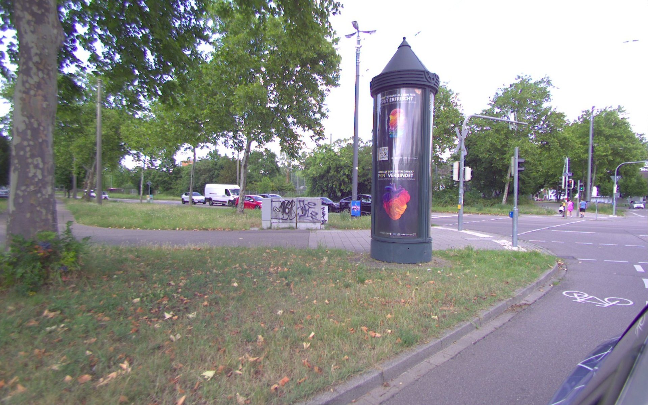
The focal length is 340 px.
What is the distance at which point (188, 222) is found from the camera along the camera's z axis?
15598mm

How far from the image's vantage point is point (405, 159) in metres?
7.81

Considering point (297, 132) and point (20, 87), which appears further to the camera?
point (297, 132)

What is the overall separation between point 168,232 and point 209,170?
6867 centimetres

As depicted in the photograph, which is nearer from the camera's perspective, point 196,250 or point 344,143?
point 196,250

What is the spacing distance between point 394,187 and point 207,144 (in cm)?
2177

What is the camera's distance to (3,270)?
4.24 m

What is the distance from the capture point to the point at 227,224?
15.2m

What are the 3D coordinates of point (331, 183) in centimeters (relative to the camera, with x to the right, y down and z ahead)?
(171, -214, 4738)

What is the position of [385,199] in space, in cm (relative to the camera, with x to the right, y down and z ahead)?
(160, 3, 810)

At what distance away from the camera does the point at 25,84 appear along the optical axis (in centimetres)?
458

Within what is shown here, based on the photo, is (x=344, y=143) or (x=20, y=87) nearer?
(x=20, y=87)

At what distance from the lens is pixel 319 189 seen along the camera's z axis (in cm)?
4992

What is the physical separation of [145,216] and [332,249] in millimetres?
12144

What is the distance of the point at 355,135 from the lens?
19712 mm

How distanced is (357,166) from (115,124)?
30792mm

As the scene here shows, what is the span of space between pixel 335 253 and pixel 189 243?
423 cm

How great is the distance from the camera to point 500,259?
7.61m

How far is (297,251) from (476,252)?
186 inches

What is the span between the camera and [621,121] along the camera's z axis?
41893 mm

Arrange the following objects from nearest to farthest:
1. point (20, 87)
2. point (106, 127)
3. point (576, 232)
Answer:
1. point (20, 87)
2. point (576, 232)
3. point (106, 127)

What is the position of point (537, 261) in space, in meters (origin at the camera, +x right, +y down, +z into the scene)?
(4.95, 1.37, 7.61)

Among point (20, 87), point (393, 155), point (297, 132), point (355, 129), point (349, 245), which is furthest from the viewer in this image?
point (355, 129)
